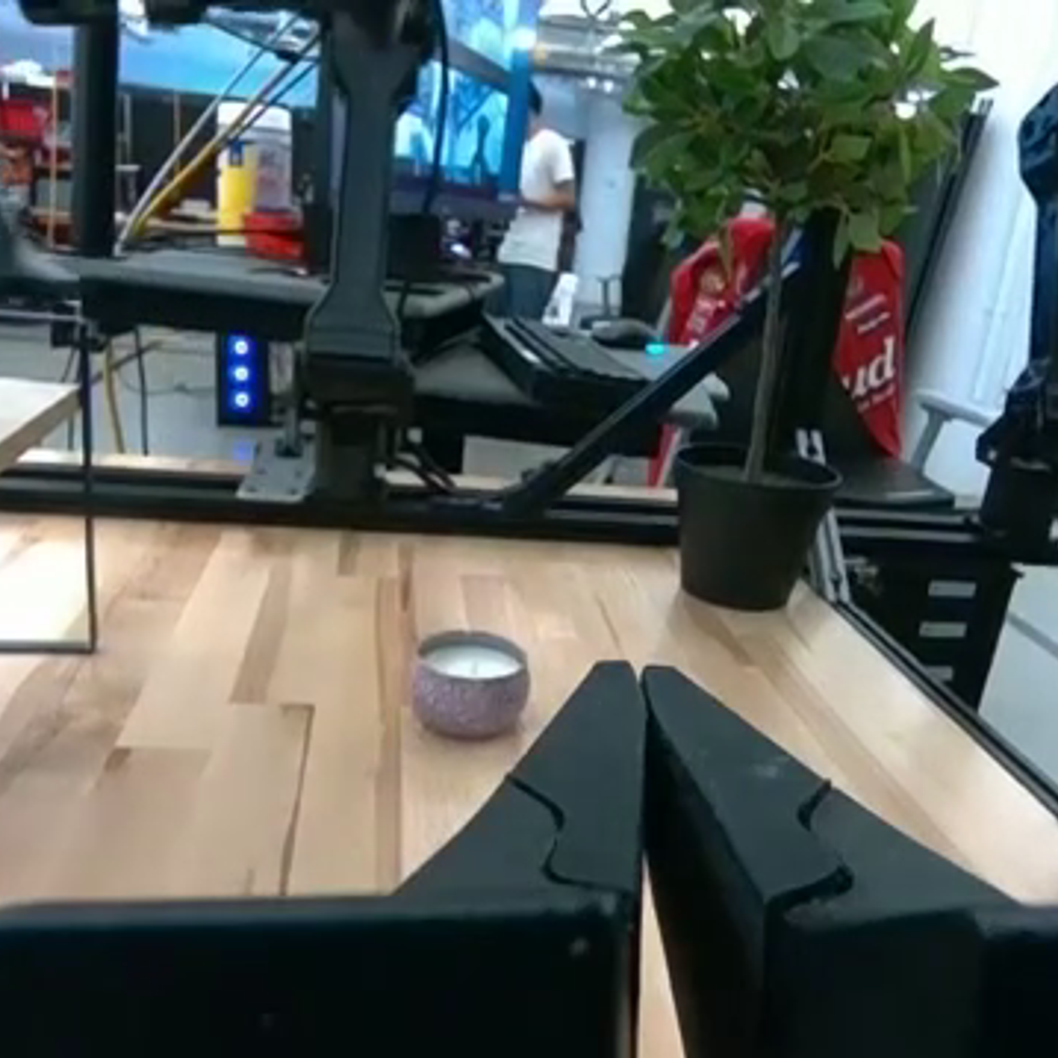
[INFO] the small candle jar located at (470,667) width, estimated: 6.8 centimetres
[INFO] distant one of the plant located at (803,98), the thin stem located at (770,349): the thin stem
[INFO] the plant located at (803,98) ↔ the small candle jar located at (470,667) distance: 45.4 centimetres
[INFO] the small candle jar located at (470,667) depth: 57.2 centimetres
